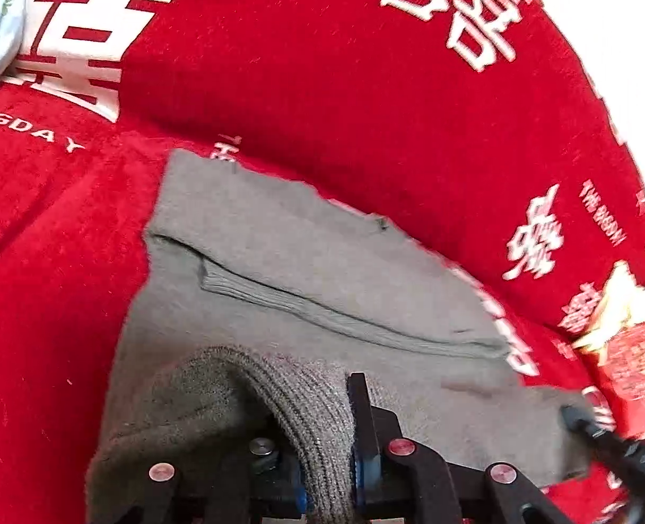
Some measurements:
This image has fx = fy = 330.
measured depth of point (574, 359):
65.5 cm.
point (442, 316)-point (207, 230) closer to camera:
Point (207, 230).
point (113, 158) distance to camera:
30.0 cm.
distance from camera to point (361, 247):
37.3 cm.
point (507, 156) depth value:
45.5 cm.
